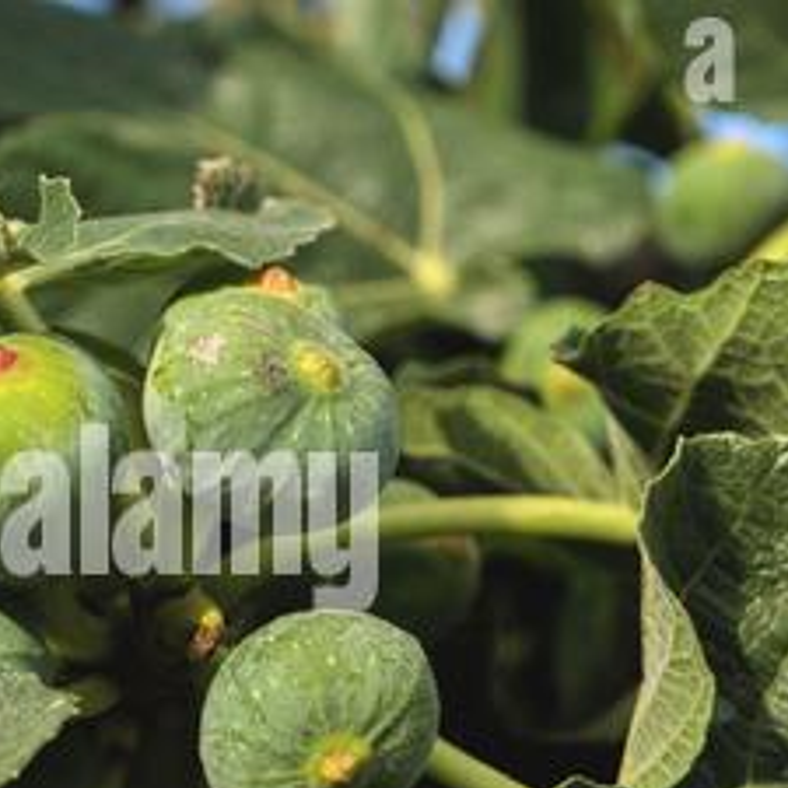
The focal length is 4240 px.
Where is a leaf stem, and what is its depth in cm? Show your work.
Position in the image: (471, 520)
Endpoints: (229, 558), (635, 513)
Size in pixels = √((635 − 229)² + (558 − 513)²) = 408 px
Actual size ≈ 6.7 cm
Distance = focal length × actual size ÷ size in pixels = 4240 × 6.7 ÷ 408 = 69.6 cm
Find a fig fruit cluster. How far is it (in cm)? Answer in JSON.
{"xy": [190, 397], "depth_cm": 61.5}
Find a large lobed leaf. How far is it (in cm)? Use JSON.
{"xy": [351, 176], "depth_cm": 89.1}
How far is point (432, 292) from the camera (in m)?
0.872
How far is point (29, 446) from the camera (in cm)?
60.5
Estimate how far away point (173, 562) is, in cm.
63.9
